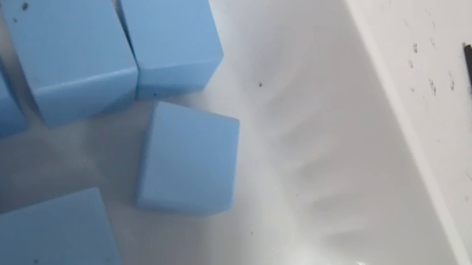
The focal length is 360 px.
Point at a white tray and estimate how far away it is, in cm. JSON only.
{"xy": [337, 241], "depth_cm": 15.5}
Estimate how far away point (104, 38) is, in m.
0.11
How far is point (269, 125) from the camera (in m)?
0.16
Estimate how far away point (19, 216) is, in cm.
9.3
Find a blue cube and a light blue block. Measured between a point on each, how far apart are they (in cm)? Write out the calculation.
Blue cube: pixel (190, 149), depth ~ 11.7 cm
Light blue block: pixel (67, 33), depth ~ 10.6 cm
Offset in the image plane ~ 4.7 cm
Depth offset = 11.7 - 10.6 = 1.1 cm
Distance = sqrt(offset in the image plane**2 + depth offset**2) = sqrt(4.7**2 + 1.1**2) = 4.8 cm
